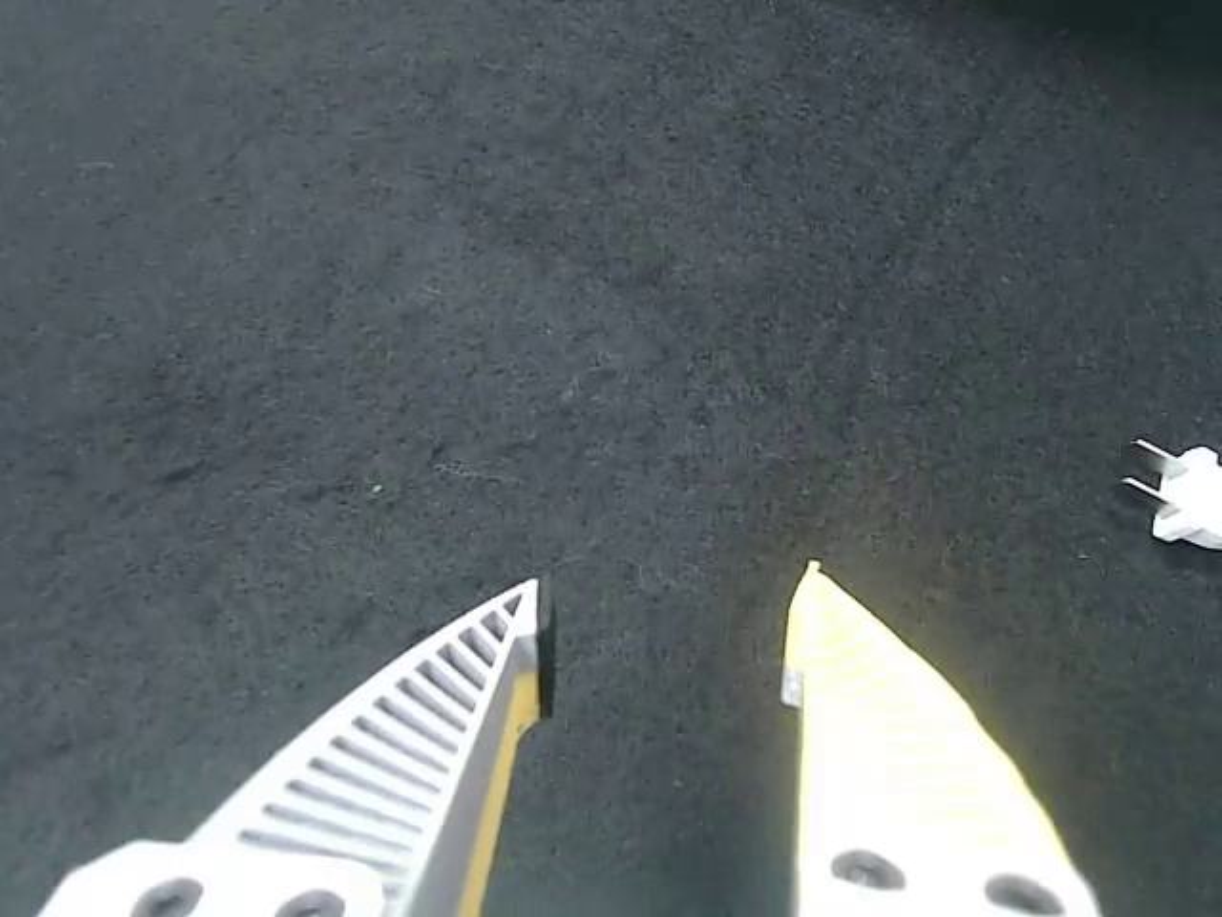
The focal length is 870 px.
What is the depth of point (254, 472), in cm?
20.3
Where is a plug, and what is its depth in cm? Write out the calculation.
Location: (1186, 497)
Edge pixels: (1168, 542), (1179, 455)
Apparent size = √((1179 − 1168)² + (542 − 455)²) = 88 px
True size ≈ 2.3 cm
Distance = focal length × true size ÷ apparent size = 870 × 2.3 ÷ 88 = 22.7 cm
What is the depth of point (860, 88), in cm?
27.3
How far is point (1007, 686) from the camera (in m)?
0.20
